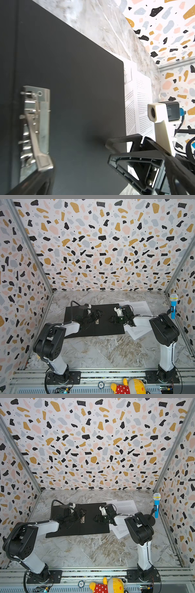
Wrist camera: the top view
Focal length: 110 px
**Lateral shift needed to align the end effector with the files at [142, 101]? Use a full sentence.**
To line the gripper up with the files at [142, 101], it needs to move 12.7 centimeters right.

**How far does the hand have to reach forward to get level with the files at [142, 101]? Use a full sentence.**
Depth-wise, along the approach, the files at [142, 101] lies in front of the fingers by 31.2 centimeters.

